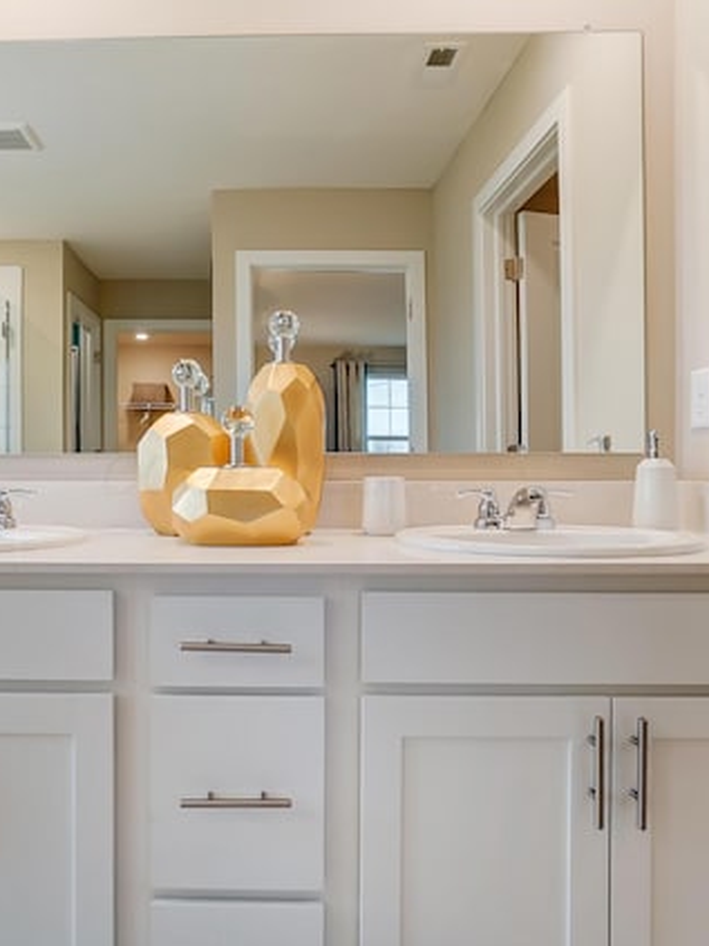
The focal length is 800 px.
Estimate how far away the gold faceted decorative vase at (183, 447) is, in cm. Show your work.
Opposite edges: (208, 377), (145, 521)
Actual span ≈ 29.9 cm
Span in the image = √((208 - 145)² + (521 - 377)²) = 157 px
Depth = focal length · actual span / span in the image = 800 · 29.9 / 157 = 152.4 cm
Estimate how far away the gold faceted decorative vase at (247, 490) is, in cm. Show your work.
Opposite edges: (173, 497), (307, 497)
Actual span ≈ 22.1 cm
Span in the image = 307 - 173 = 134 px
Depth = focal length · actual span / span in the image = 800 · 22.1 / 134 = 131.9 cm
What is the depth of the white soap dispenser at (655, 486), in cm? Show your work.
Opposite edges: (655, 429), (655, 529)
Actual span ≈ 18.5 cm
Span in the image = 529 - 429 = 100 px
Depth = focal length · actual span / span in the image = 800 · 18.5 / 100 = 148.0 cm
